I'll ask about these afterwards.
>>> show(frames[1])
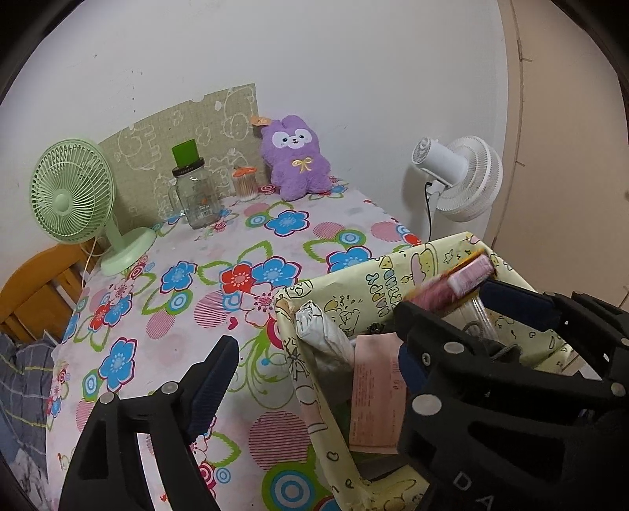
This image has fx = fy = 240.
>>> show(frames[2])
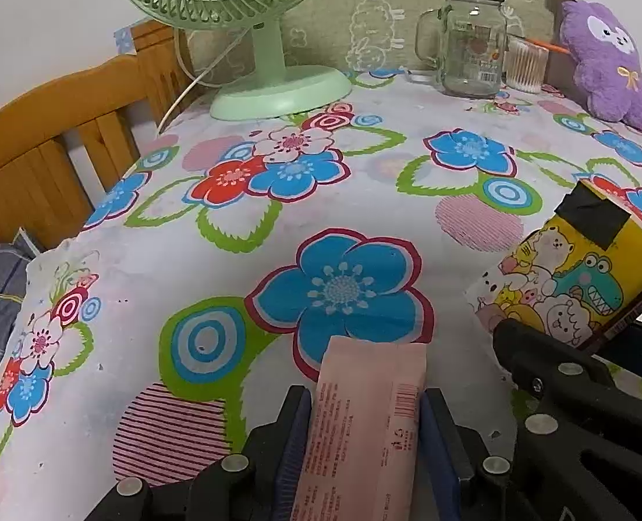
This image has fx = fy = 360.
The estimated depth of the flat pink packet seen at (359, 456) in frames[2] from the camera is 99 millimeters.
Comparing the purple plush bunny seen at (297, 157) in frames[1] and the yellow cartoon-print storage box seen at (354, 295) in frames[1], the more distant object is the purple plush bunny.
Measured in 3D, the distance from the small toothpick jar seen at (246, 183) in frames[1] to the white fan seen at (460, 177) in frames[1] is 590 millimeters.
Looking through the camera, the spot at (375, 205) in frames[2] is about 217 millimeters away.
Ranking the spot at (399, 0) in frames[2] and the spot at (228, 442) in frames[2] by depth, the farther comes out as the spot at (399, 0) in frames[2].
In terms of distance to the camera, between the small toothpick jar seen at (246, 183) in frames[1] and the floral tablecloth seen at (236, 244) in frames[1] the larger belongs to the small toothpick jar.
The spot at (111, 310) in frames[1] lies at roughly 317 millimeters from the camera.
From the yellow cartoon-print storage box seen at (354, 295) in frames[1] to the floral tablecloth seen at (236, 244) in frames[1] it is 286 millimeters.
